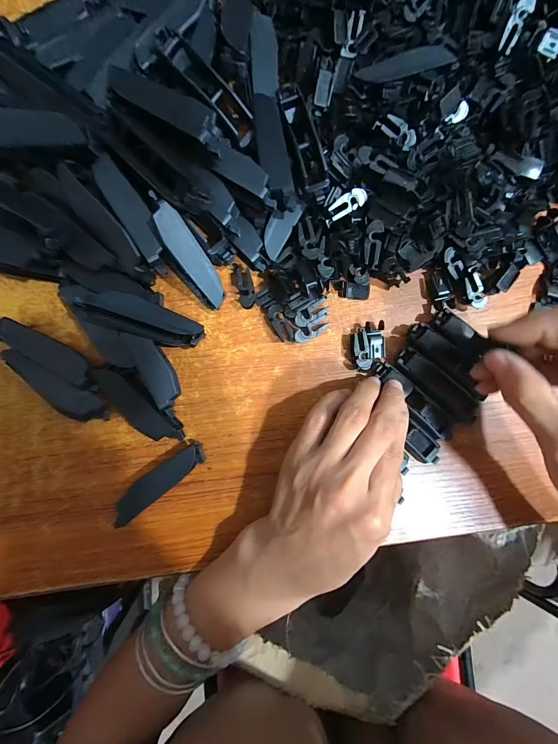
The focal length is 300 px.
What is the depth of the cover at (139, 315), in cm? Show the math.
Endpoints: (74, 297), (200, 340)
Actual size ≈ 8.6 cm
Size in the image = √((200 - 74)² + (340 - 297)²) = 133 px
Depth = focal length × actual size / size in the image = 300 × 8.6 / 133 = 19.4 cm
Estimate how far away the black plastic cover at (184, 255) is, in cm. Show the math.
Endpoints: (155, 208), (219, 308)
Actual size ≈ 7.5 cm
Size in the image = √((219 - 155)² + (308 - 208)²) = 119 px
Depth = focal length × actual size / size in the image = 300 × 7.5 / 119 = 18.9 cm
